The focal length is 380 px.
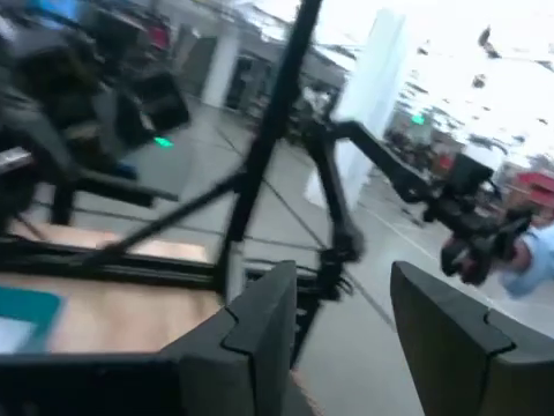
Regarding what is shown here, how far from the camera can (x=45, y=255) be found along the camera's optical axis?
61.7cm

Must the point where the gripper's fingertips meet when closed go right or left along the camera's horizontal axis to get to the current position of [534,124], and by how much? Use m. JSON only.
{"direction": "right", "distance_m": 2.771}

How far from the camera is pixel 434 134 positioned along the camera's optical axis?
430.2 centimetres

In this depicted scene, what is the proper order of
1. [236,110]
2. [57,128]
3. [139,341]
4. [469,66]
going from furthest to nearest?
[236,110] > [469,66] > [139,341] > [57,128]

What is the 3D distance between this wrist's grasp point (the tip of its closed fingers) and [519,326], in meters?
0.051

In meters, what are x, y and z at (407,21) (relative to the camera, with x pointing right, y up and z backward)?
(1.182, 1.680, -3.267)

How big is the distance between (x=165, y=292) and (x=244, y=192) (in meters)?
0.219

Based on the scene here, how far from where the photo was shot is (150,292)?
0.647 meters

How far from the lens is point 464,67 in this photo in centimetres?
406.7

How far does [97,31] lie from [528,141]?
14.986ft

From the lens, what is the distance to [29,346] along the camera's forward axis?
0.450m

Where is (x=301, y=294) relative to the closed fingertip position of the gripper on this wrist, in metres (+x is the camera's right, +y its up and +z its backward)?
(0.035, -0.166, -0.699)

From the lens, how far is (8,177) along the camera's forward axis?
36.0 centimetres

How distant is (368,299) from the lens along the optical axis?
2.706m

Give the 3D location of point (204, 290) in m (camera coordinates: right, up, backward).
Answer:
(-0.131, -0.153, -0.705)

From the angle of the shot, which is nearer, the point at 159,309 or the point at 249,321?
the point at 249,321

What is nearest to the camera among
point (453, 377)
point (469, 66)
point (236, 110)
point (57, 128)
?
point (453, 377)

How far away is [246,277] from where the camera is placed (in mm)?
728

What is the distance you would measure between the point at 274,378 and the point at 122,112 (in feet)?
1.078

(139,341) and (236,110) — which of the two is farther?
(236,110)

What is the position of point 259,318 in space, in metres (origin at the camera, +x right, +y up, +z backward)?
(-0.003, -0.021, -0.070)

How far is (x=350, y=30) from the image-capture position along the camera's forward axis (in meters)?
4.268

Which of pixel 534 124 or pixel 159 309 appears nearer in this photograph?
pixel 159 309

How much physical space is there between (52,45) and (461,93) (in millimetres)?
4598

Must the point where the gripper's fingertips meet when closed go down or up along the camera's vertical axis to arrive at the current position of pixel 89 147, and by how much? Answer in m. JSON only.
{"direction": "up", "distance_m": 0.073}

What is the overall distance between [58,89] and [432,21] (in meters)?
4.313

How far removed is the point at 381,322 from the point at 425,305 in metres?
2.596
